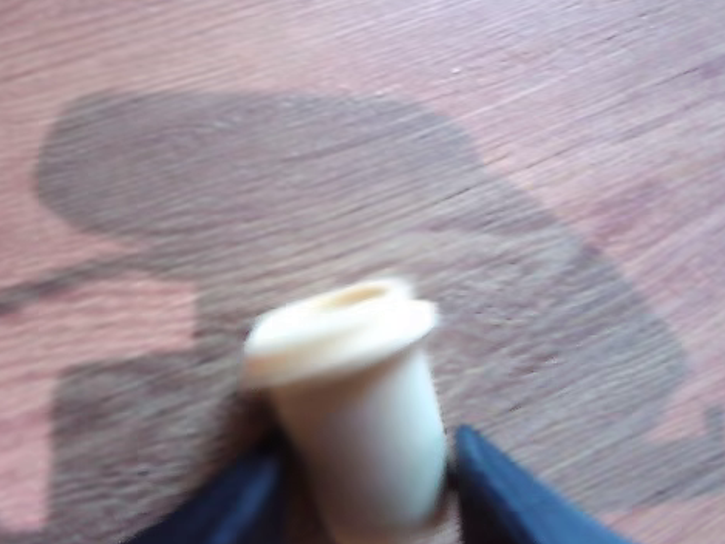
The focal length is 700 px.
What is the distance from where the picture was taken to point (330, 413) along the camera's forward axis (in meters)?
0.12

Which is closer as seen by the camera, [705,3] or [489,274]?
[489,274]

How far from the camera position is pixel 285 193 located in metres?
0.15

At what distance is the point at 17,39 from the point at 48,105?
0.050ft

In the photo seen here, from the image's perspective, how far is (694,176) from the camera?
0.18 meters

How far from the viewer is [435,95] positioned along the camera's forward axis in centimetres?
16.8

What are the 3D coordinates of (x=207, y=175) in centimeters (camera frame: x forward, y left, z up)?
(14.8, 3.3, 2.0)

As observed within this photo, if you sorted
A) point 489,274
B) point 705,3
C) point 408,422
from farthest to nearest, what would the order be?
1. point 705,3
2. point 489,274
3. point 408,422

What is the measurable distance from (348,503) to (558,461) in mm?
60

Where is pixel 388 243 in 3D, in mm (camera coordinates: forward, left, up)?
(157, -6, 6)

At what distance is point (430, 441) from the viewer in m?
0.12

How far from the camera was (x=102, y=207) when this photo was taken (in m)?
0.14

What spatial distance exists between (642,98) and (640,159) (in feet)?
0.06

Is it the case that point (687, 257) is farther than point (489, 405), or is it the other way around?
point (687, 257)

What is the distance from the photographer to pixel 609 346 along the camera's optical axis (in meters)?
0.17

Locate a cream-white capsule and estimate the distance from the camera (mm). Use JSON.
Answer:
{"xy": [357, 416], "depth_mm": 114}

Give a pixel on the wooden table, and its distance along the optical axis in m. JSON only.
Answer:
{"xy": [583, 59], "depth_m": 0.182}

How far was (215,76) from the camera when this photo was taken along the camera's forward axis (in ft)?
0.50

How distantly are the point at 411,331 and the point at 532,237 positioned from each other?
0.220 feet
